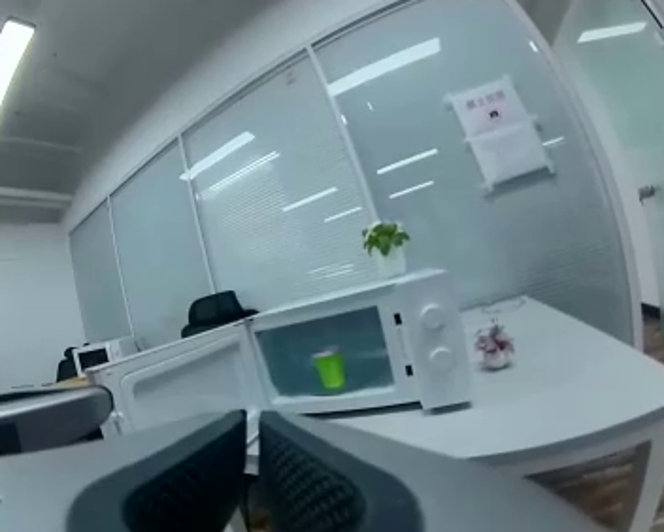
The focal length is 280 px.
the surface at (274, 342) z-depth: 25.0 inches
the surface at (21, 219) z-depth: 77.3 inches
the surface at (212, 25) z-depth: 64.5 inches
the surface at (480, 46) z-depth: 47.4 inches
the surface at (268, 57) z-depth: 60.1 inches
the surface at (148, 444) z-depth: 2.6 inches
